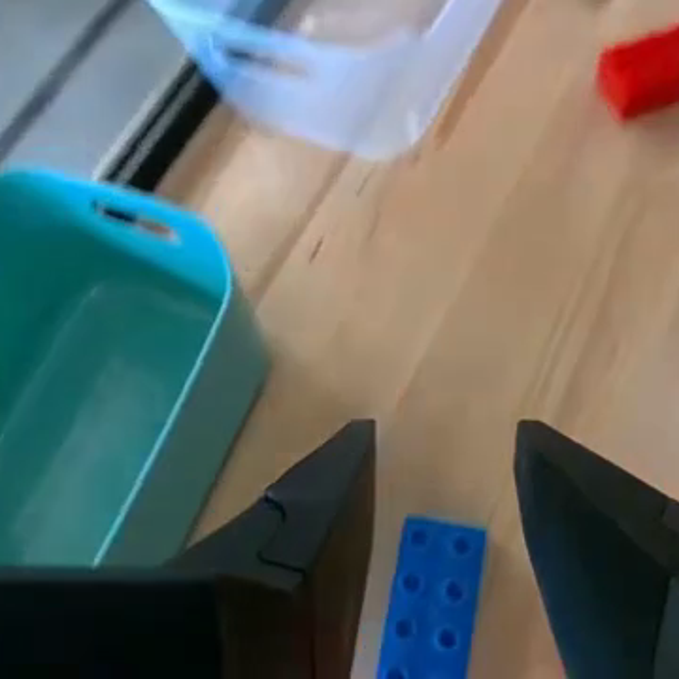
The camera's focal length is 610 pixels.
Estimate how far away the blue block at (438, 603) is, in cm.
23.1
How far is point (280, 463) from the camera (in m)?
0.27
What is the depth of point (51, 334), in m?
0.31
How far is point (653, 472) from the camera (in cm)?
24.8
